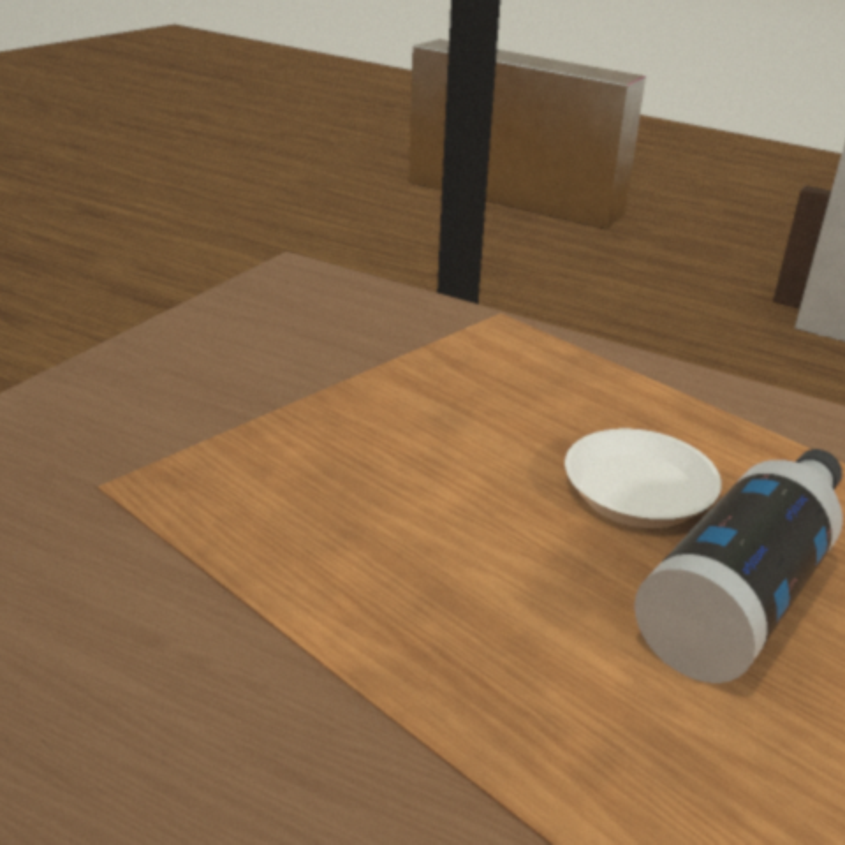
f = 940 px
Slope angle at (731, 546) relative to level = 0°
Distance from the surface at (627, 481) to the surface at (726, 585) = 0.183 m
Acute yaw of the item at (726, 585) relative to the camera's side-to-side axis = 50°
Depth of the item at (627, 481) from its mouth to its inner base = 0.013 m
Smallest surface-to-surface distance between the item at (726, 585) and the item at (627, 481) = 0.015 m
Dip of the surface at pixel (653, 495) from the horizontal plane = 0°
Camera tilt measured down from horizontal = 32°
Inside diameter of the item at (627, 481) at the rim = 0.097 m
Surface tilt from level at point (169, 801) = 0°
